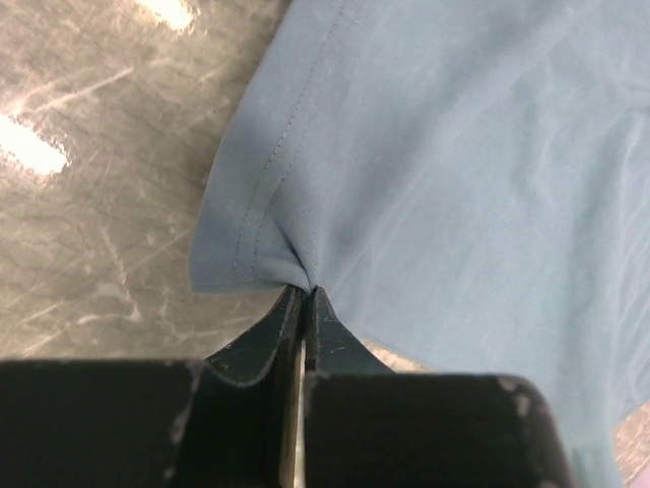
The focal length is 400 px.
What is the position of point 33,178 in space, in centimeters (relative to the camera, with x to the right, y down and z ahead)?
(-10.5, -2.5, 14.1)

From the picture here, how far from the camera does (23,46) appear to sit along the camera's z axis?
12.7 cm

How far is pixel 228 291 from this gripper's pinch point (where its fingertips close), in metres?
0.058

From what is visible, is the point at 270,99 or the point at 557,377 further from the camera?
the point at 557,377

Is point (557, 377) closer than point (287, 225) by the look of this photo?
No

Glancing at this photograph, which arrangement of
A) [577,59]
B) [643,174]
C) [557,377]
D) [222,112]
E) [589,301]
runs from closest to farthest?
[222,112]
[577,59]
[643,174]
[589,301]
[557,377]

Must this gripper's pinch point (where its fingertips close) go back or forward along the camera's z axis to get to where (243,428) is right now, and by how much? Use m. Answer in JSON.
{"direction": "back", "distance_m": 0.097}

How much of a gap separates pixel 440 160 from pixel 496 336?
155 millimetres

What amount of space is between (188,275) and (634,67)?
0.293 meters

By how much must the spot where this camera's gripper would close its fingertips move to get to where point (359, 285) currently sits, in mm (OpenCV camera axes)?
(26, 4, 73)

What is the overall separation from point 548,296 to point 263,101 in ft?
0.861

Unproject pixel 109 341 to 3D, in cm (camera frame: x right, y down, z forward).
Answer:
(-9.6, 4.2, 17.7)

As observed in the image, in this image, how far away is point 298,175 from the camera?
7.08 inches

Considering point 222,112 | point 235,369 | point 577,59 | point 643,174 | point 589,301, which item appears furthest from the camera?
point 589,301

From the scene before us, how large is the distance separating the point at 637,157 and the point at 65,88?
1.143 ft

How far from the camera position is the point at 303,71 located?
16.6 cm

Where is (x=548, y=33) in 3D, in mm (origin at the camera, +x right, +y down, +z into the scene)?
(121, -115, 211)

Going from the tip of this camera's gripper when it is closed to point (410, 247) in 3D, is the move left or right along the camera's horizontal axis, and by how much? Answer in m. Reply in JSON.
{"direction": "right", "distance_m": 0.057}

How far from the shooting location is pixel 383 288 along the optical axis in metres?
0.234

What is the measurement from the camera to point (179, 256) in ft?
0.576

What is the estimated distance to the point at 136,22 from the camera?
0.136 m

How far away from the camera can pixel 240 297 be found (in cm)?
19.7

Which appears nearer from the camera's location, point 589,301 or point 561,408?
point 589,301

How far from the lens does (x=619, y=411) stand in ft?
1.538

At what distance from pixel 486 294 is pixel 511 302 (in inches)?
1.16

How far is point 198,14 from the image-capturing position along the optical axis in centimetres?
14.3

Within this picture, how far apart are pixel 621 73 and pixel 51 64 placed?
0.303m
